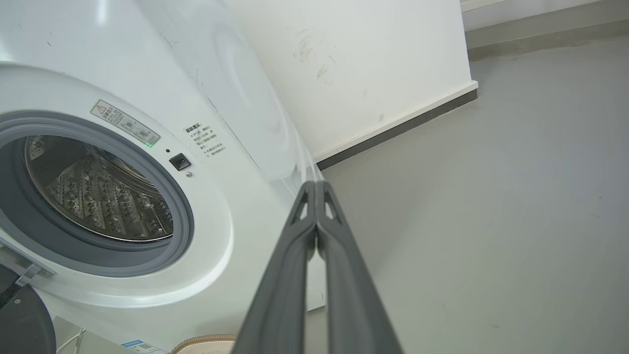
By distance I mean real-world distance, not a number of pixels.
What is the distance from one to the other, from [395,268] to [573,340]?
1.046 ft

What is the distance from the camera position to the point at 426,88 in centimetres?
91.4

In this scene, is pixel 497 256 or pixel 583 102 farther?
pixel 583 102

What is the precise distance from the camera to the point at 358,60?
0.850 m

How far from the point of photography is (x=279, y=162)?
0.461 m

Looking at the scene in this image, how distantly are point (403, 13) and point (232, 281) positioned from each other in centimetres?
92.4

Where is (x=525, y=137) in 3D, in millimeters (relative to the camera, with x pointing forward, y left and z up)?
(703, -625, 108)

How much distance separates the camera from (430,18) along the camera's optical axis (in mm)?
799

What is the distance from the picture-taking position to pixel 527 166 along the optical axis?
0.627 meters

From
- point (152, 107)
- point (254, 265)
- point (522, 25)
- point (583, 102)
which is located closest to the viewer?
point (152, 107)

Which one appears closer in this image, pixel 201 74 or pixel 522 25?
pixel 201 74

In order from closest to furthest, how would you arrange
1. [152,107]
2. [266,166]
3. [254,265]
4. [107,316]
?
1. [152,107]
2. [266,166]
3. [254,265]
4. [107,316]

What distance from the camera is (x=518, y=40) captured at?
3.412 ft

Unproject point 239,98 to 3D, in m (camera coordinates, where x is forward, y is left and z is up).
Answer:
(0.402, 0.124, 0.127)

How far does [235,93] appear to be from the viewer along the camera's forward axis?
0.392 meters

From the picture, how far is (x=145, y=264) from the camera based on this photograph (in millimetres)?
467

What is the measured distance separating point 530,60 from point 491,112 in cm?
38.9

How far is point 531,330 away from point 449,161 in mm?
493

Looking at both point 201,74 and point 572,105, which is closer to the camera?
point 201,74

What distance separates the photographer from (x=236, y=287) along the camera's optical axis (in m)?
0.496

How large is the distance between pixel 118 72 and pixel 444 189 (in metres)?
0.757

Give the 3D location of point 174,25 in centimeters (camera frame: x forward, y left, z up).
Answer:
(29.0, 17.0, 18.1)

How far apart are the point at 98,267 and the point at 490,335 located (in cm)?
74.6
